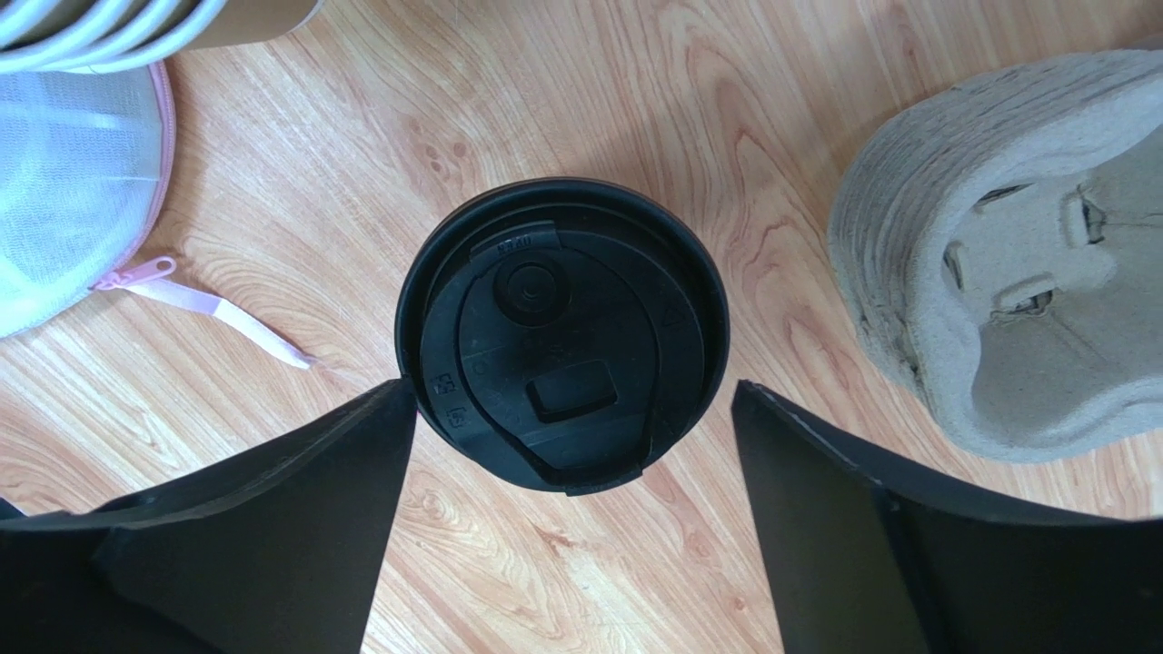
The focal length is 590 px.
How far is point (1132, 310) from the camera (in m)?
0.182
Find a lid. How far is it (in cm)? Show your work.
Pixel: (563, 310)
Endpoints: (428, 239), (696, 421)
Apparent size = √((696 − 428)² + (421 − 239)²) = 324 px
Actual size ≈ 8.2 cm
Distance from the camera = focal length × actual size / apparent size = 590 × 8.2 / 324 = 14.9 cm
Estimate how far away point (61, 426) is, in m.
0.266
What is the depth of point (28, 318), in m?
0.206
